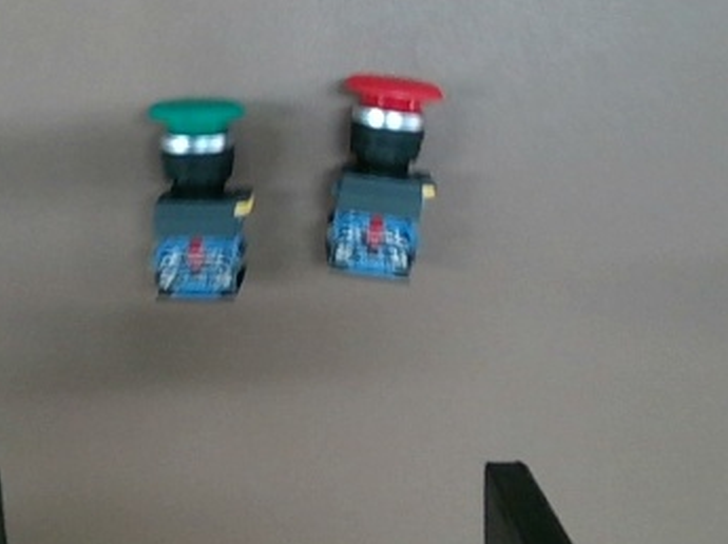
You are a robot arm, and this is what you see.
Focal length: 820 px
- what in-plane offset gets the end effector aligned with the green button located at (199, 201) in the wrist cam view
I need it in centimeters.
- left: 2.7 cm, up: 3.3 cm
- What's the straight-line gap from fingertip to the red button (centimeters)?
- 17.2 cm
